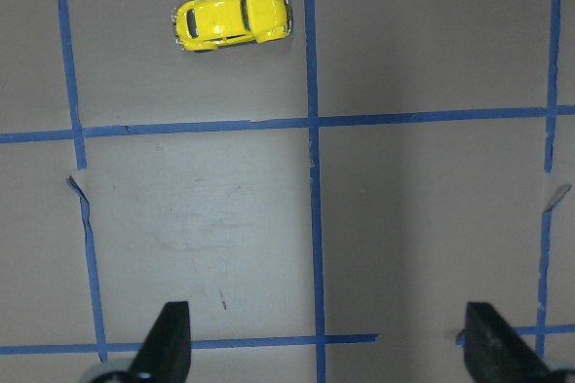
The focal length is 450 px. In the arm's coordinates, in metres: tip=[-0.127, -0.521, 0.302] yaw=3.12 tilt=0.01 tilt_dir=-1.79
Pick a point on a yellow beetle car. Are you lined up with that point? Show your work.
Yellow beetle car: pixel (259, 17)
Going straight down, the gripper lands at: (302, 175)
Offset right in the image ≈ -0.038 m
Offset up in the image ≈ 0.155 m
Image right, in the arm's axes = (cos(yaw), sin(yaw)) = (cos(3.12), sin(3.12)) = (-1.000, 0.022)
Image up, in the arm's axes = (-sin(yaw), cos(yaw)) = (-0.022, -1.000)
Move = offset right * image right + offset up * image up = -0.038 * (-1.000, 0.022) + 0.155 * (-0.022, -1.000) = (0.035, -0.156) m
Goal = tip + move = (-0.127, -0.521) + (0.035, -0.156) = (-0.092, -0.677) m
Length of the move = sqrt(0.035^2 + (-0.156)^2) = 0.160 m
Lined up (within 0.02 m)? 0.160 >= 0.02, so no
